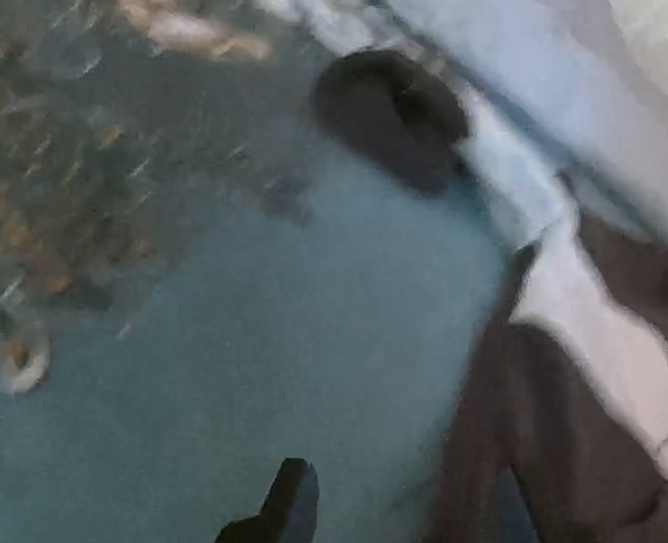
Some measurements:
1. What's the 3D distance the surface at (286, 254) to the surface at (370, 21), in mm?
427 millimetres
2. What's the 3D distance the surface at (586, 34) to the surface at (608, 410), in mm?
962 millimetres
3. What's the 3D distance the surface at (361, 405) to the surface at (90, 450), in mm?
114 millimetres
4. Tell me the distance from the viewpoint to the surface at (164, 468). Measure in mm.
169 millimetres
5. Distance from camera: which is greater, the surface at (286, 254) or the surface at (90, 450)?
the surface at (286, 254)
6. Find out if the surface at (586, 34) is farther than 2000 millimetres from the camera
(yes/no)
no
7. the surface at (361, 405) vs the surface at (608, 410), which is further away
the surface at (608, 410)
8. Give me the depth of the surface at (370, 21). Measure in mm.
585 millimetres
